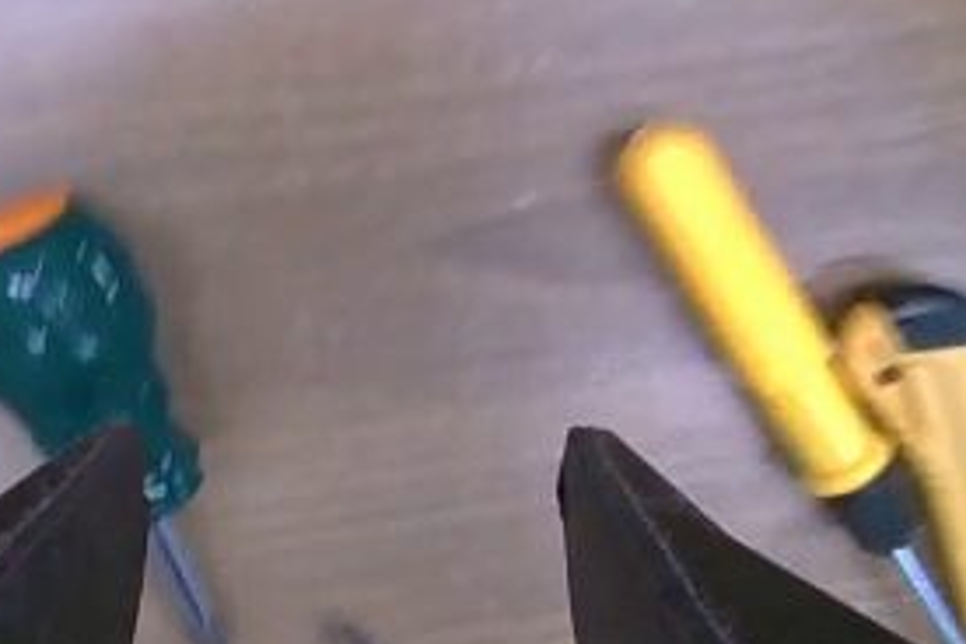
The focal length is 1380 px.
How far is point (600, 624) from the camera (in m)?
0.119
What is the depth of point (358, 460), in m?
0.272
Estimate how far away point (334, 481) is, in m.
0.272
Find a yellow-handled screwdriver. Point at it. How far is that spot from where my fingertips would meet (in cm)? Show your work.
Where the fingertips would meet: pixel (345, 459), depth ≈ 14.9 cm
Yellow-handled screwdriver: pixel (670, 173), depth ≈ 25.5 cm
Ahead = object depth - fingertip depth = 25.5 - 14.9 = 10.6 cm
Right of the fingertips ≈ 5.6 cm
Down from the fingertips ≈ -4.0 cm
Total distance = √(ahead² + right² + down²) = √(10.6² + 5.6² + (-4.0)²) = 12.6 cm
